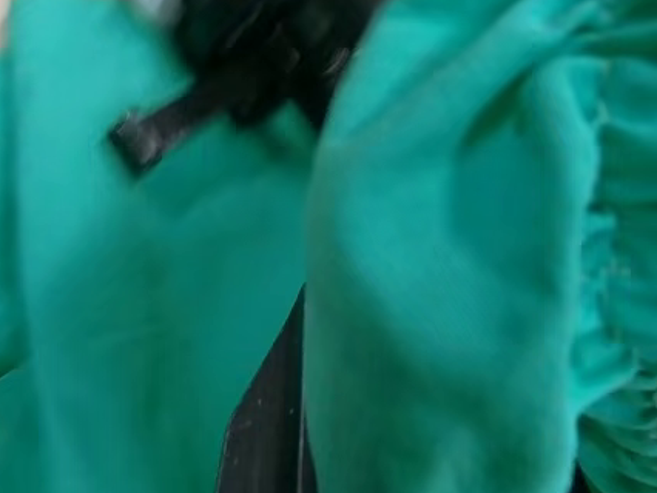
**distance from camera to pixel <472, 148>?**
0.06 m.

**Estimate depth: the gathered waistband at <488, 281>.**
0.06 m.

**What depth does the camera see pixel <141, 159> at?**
0.14 m.

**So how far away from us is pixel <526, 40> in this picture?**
0.06 m.

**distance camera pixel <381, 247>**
0.06 m.

